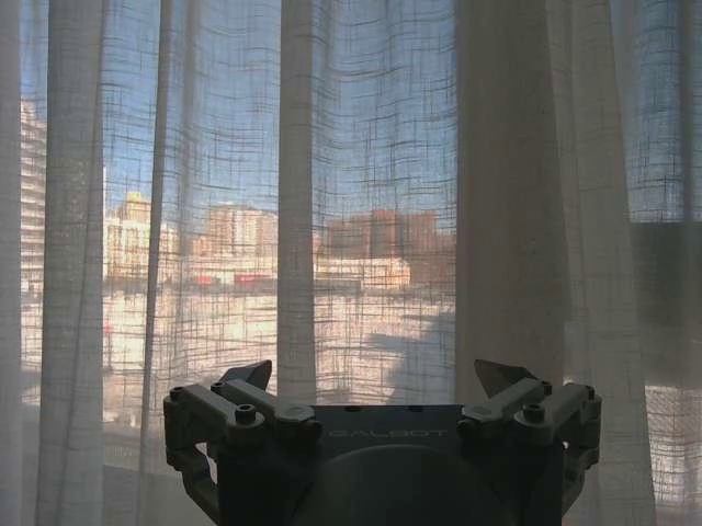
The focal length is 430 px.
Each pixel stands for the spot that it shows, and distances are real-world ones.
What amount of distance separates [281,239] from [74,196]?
132.3cm

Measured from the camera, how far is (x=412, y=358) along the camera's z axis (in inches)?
78.52

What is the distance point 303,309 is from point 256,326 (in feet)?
0.875

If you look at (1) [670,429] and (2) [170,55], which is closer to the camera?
(1) [670,429]

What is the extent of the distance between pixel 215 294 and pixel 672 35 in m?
2.303

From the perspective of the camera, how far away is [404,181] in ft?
6.620

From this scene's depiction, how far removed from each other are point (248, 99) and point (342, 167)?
2.163 feet

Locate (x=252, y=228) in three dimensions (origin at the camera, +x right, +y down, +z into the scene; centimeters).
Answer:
(-50.8, -20.5, 220.3)

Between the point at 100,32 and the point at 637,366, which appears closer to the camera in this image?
the point at 637,366

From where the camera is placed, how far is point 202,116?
2.270m

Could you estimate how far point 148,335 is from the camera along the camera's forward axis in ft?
7.119

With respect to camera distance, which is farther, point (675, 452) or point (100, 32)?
point (100, 32)

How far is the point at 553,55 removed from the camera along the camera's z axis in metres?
1.736

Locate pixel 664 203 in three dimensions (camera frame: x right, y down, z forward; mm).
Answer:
(1204, -253, 1656)

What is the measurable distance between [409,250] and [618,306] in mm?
872

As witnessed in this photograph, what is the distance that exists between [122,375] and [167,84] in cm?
155.3

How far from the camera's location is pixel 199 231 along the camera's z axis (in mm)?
2225

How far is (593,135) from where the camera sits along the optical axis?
1707mm

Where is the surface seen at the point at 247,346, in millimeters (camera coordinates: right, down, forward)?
(-531, 394, 2180)

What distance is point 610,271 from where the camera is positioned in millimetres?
1686

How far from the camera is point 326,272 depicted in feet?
6.896
